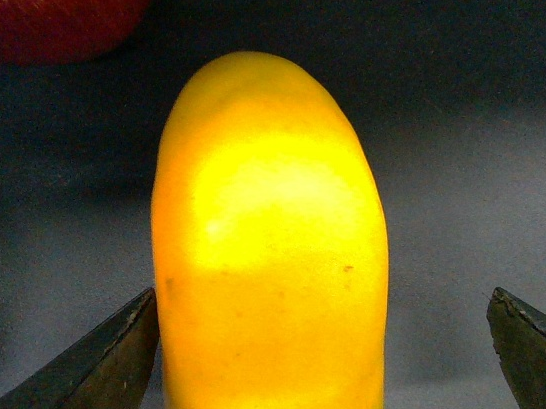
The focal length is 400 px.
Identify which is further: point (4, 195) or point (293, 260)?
point (4, 195)

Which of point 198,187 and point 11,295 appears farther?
point 11,295

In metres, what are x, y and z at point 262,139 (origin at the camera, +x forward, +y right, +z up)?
(0.074, -0.002, 0.012)

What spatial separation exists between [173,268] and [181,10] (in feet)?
0.323

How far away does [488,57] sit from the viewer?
13.7 centimetres

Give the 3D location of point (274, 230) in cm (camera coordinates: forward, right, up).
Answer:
(7.1, 0.0, -0.5)

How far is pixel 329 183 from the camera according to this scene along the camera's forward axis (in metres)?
0.073

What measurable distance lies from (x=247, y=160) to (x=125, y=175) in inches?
2.87

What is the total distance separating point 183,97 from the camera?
0.088 metres

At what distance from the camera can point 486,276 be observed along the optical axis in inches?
5.06

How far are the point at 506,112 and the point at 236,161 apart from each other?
11.0cm

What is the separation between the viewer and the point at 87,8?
0.090m

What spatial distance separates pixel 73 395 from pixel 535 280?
0.136 m

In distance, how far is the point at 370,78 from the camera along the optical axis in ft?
0.439

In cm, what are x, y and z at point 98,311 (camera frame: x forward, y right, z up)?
(12.6, -5.5, -3.4)

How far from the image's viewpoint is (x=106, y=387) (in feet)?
0.243

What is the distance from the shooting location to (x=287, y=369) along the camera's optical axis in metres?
0.072

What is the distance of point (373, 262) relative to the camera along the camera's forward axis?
0.246 ft

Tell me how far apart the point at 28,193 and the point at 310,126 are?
102 mm

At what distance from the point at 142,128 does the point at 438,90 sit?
0.330 ft

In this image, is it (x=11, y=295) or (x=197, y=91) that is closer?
(x=197, y=91)
